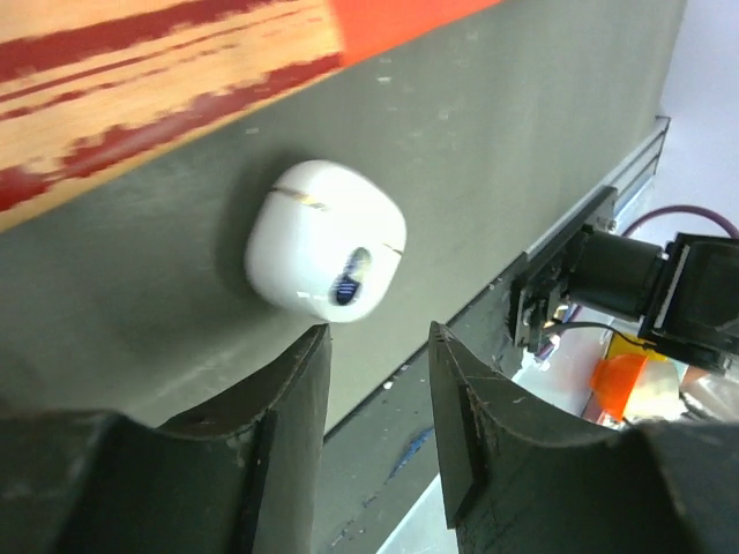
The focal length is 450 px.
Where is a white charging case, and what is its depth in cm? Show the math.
Position in the image: (327, 239)
Opposite edges: (298, 312), (356, 172)
Size in pixels = sqrt((356 - 298)^2 + (312 - 172)^2) = 152 px
Real size: about 4.4 cm
Depth = focal length * real size / size in pixels = 450 * 4.4 / 152 = 13.0 cm
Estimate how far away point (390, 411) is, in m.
0.230
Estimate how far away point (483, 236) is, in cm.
25.3
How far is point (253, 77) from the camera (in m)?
0.101
